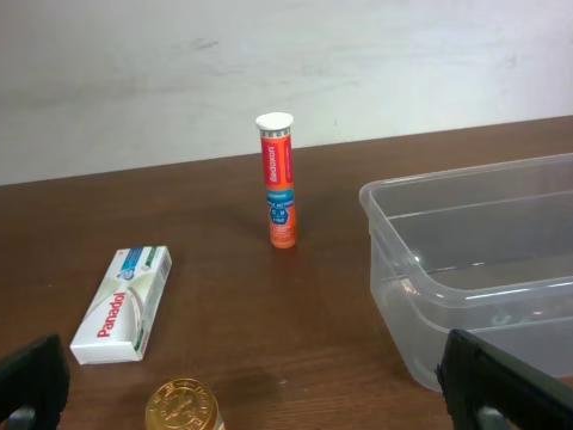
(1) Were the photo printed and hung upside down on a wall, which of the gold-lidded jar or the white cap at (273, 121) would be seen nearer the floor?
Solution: the white cap
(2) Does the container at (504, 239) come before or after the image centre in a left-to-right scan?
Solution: after
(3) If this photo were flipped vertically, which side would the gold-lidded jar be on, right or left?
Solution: left
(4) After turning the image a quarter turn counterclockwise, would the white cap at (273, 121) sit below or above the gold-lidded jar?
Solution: above
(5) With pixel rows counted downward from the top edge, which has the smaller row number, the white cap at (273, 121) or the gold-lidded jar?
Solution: the white cap
